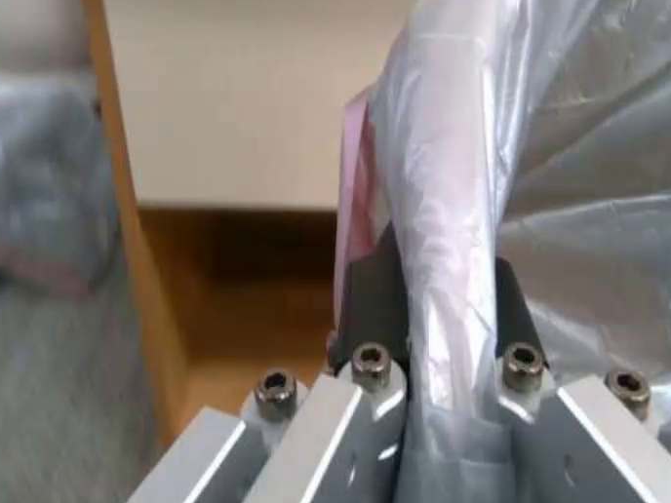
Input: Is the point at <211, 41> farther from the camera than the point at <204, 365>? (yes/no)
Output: No
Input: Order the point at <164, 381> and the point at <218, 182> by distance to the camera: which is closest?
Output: The point at <218, 182>
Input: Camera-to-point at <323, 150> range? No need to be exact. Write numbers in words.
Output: Three hundred thirty-six millimetres
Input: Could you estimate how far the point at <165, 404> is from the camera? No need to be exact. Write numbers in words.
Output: Four hundred fifty-two millimetres
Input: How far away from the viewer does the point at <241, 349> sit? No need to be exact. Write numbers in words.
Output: Five hundred fifty-seven millimetres
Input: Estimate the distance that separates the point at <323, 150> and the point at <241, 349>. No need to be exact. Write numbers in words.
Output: Two hundred seventy-eight millimetres
